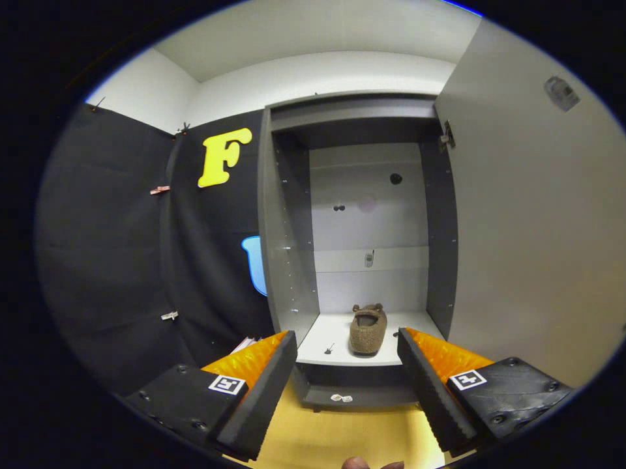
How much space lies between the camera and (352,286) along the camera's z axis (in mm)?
631

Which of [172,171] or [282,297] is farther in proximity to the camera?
[172,171]

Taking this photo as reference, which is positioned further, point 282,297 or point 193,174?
point 193,174

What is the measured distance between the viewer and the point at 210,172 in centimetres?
83.7

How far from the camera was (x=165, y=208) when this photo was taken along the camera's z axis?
2.594ft

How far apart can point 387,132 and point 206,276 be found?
2.780 feet

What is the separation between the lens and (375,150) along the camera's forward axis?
0.582m

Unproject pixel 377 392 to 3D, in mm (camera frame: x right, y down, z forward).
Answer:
(146, 476, 392)

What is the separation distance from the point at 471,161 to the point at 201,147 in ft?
3.446

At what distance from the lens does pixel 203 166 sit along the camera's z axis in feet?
2.756

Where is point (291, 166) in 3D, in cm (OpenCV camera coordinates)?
(-5.7, -18.8, 49.2)

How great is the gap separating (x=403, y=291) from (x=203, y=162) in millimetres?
1008

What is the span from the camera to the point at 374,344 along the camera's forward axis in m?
0.359

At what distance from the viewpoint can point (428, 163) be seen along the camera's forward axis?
18.87 inches

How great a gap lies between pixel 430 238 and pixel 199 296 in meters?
0.906

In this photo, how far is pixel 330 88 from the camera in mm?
826

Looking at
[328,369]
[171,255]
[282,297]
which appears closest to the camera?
[282,297]

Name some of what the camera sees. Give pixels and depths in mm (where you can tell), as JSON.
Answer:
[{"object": "single brown fuzzy shoe", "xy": [369, 329]}, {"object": "pale back panel", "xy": [369, 222], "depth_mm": 604}, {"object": "yellow floor", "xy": [342, 437]}, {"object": "tall grey shoe cabinet", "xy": [289, 260], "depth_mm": 467}, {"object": "small white scrap", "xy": [339, 397], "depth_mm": 388}, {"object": "dark hinge", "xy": [448, 137], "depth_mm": 301}]
